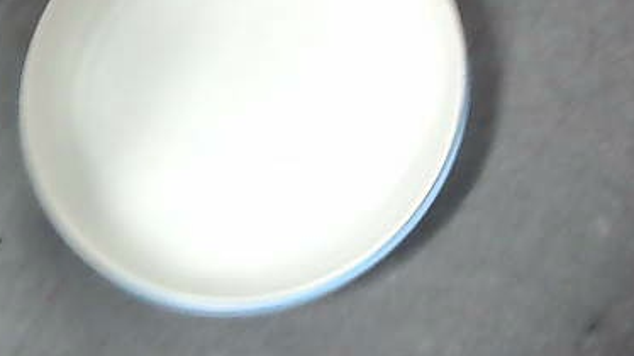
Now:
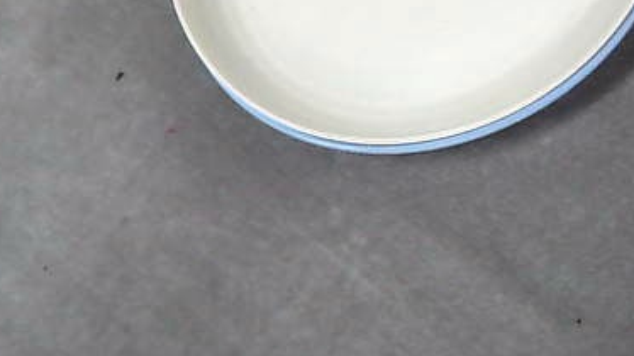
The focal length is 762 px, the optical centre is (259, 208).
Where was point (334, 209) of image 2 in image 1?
out of view
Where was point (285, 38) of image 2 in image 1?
[151, 197]
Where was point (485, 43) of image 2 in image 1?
[329, 192]
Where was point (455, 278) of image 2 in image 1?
out of view
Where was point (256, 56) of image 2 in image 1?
[126, 219]
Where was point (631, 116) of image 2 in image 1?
[462, 249]
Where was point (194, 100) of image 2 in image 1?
[73, 261]
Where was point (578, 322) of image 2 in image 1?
out of view
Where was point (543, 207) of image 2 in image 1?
[397, 341]
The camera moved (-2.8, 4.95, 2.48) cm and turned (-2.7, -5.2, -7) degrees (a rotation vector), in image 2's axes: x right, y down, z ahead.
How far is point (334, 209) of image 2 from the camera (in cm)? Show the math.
Same point in image 1: out of view, so can't triangulate
Estimated depth ≈ 32.2 cm
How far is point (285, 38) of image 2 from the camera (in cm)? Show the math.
Same point in image 1: (151, 197)
Lens distortion: small
Without the rotation = (151, 197) rotated by (2.7, 5.2, 7) degrees = (225, 153)
Disparity in y = 153 - 38 = 115 px
Pixels from centre = 153 - 208 = -55 px
Depth = (focal length × move down - pixels from centre × move ahead) / disparity = (762 × 4.95 - (-55) × 2.48) / 115 = (3771.9 - (-136.4)) / 115 = 3908.3 / 115 = 34.0 cm
